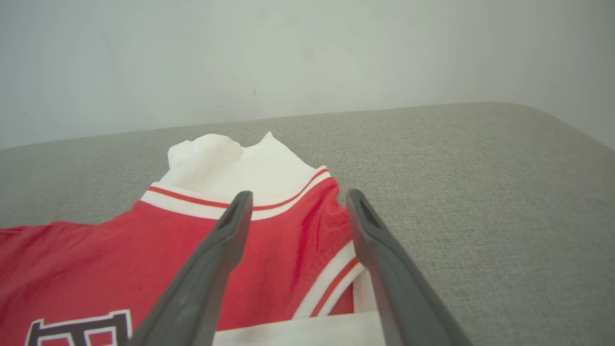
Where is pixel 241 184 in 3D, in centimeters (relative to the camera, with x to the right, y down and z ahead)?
(-5.9, -0.6, 20.7)

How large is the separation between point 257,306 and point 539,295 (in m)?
0.159

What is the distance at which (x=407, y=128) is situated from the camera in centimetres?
29.1

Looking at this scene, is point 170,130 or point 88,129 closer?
point 170,130

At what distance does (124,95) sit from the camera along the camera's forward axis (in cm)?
50.7

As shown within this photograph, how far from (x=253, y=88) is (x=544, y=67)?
1.947 feet

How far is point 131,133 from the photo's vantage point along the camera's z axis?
354 mm

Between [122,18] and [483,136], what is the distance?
630 millimetres

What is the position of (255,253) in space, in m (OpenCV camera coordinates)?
(-0.035, 0.041, 0.154)

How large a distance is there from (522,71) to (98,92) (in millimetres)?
901

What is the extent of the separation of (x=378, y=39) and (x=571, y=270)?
1.478 feet

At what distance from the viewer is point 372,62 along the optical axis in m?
0.461

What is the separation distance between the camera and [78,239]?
0.163m

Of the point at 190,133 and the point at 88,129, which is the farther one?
the point at 88,129

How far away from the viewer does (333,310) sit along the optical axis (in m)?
0.125

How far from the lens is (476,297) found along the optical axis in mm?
130

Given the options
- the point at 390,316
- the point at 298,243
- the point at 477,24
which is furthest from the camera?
the point at 477,24

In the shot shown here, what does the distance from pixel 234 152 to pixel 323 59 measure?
0.324m

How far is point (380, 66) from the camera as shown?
1.523 ft

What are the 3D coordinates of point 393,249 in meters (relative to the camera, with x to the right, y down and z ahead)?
(0.028, 0.019, 0.077)

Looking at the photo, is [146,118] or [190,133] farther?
[146,118]

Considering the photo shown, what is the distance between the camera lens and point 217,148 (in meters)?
0.221

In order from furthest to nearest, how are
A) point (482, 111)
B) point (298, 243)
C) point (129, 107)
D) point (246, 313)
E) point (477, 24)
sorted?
point (129, 107)
point (477, 24)
point (482, 111)
point (298, 243)
point (246, 313)
